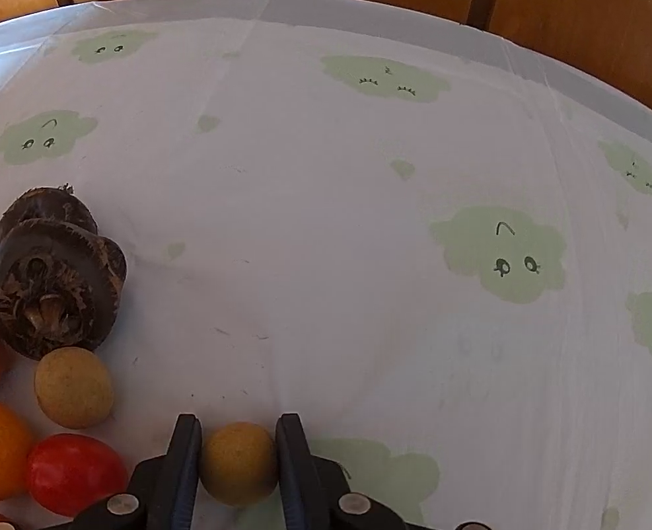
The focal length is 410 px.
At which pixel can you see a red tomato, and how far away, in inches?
75,482, 3 inches
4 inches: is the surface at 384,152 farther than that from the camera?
Yes
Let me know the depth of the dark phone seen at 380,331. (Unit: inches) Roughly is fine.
I'd need a view that shows the dark phone, and this one doesn't.
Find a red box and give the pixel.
I don't see any red box in this image.
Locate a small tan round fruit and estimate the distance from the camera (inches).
238,464, 4 inches
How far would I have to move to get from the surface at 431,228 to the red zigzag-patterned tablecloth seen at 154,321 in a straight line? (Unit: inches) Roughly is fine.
The camera can't see the red zigzag-patterned tablecloth from here.
